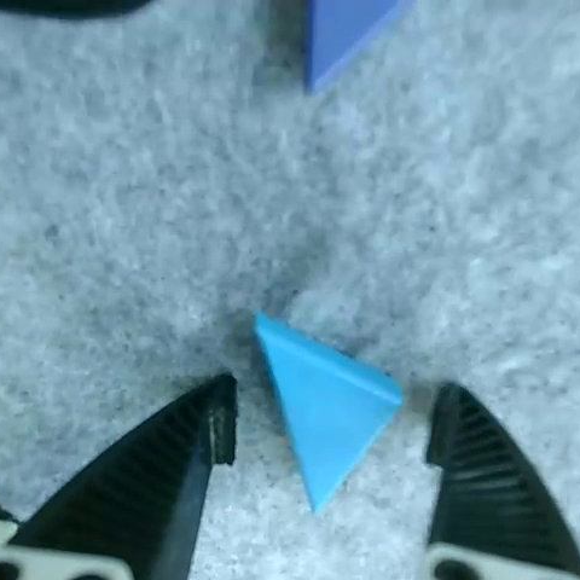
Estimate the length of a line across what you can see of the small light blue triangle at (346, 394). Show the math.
Real size: about 2.3 cm
Edges: (284, 414), (391, 380)
Size in the image = sqrt((391 - 284)^2 + (414 - 380)^2) = 112 px
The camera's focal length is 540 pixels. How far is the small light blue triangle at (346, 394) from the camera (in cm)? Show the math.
Distance = focal length * real size / size in the image = 540 * 2.3 / 112 = 11.1 cm
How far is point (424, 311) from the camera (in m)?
0.108
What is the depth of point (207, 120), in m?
0.094
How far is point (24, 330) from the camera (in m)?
0.110
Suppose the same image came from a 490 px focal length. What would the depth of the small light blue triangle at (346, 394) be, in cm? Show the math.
Distance = focal length * real size / size in the image = 490 * 2.3 / 112 = 10.1 cm
